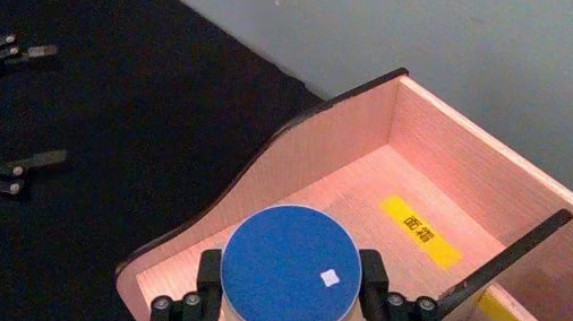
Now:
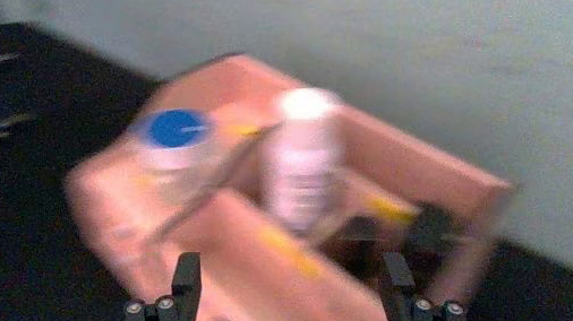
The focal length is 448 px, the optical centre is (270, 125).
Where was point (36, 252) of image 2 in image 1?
out of view
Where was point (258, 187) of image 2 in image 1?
out of view
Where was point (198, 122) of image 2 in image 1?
[346, 258]
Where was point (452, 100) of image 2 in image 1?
out of view
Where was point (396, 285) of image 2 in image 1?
on the gripper
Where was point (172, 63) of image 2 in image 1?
[291, 42]
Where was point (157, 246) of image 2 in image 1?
out of view
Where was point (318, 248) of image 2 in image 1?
out of view
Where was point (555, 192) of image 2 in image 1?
out of view
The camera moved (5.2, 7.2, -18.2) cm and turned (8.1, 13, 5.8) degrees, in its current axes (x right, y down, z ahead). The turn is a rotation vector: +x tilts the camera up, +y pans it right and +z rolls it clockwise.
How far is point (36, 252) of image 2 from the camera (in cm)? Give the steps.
In image 1: out of view, so can't triangulate
Depth by eye ≈ 41.6 cm
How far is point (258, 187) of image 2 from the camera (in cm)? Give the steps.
In image 1: out of view, so can't triangulate
Depth by eye ≈ 37.5 cm
